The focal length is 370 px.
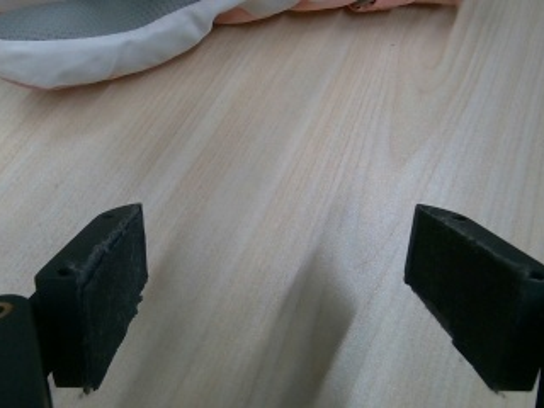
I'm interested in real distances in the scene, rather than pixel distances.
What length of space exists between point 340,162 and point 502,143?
74 millimetres

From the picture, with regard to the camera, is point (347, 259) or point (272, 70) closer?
point (347, 259)

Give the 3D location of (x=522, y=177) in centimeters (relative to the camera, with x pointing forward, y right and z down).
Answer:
(15.7, 10.1, -1.1)

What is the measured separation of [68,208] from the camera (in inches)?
4.53

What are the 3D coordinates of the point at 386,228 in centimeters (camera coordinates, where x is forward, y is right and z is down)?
(13.6, 4.1, 0.9)

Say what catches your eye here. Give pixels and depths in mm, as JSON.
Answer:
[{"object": "grey-palmed glove", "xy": [80, 34], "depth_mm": 118}]

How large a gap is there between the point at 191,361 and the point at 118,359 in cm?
2.1

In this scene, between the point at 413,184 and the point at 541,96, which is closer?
the point at 413,184

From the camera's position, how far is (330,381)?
0.115m

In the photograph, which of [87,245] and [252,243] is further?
[252,243]

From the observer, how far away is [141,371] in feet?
0.342

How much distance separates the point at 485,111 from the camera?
6.50 inches

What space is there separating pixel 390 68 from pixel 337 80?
0.086ft

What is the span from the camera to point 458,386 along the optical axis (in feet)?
0.402

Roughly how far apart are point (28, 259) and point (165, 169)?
51mm

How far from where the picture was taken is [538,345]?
2.65 inches

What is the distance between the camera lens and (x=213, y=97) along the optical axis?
0.140m

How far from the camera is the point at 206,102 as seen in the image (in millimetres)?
139
